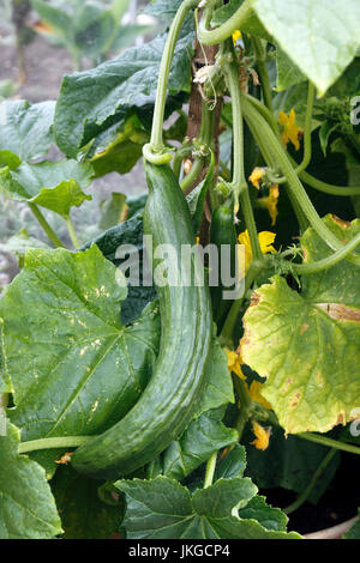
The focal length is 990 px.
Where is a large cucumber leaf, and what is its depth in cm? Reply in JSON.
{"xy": [203, 508], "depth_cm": 84.9}
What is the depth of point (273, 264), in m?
0.944
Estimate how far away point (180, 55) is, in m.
1.017
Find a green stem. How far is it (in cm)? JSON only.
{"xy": [238, 146], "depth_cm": 90.9}
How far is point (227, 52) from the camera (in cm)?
91.8
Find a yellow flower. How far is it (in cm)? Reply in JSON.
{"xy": [289, 128], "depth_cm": 109.3}
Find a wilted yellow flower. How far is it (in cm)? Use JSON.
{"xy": [263, 243], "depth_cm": 98.5}
